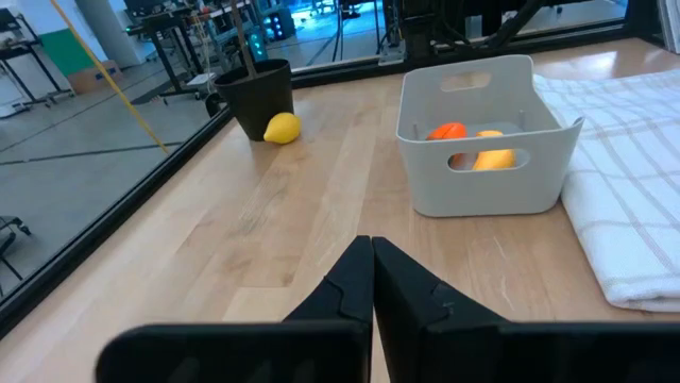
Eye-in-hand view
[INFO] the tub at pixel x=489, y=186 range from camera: 28.2 cm
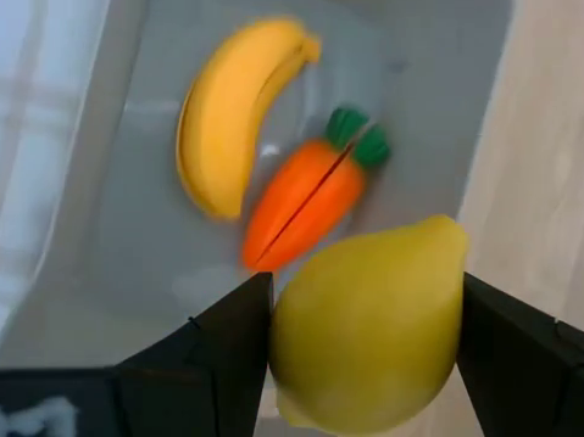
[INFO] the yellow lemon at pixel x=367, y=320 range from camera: 6.8 cm
